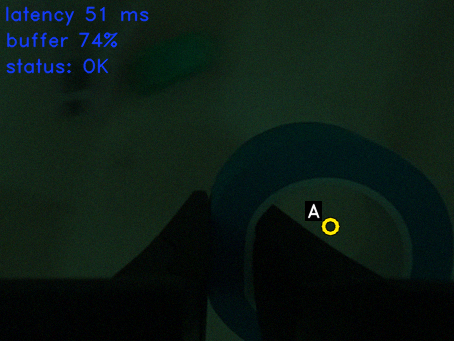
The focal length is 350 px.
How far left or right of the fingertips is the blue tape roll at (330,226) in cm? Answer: right 6.0
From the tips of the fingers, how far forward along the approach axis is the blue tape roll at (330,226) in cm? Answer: 5.9
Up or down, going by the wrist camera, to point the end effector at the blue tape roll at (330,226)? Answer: down
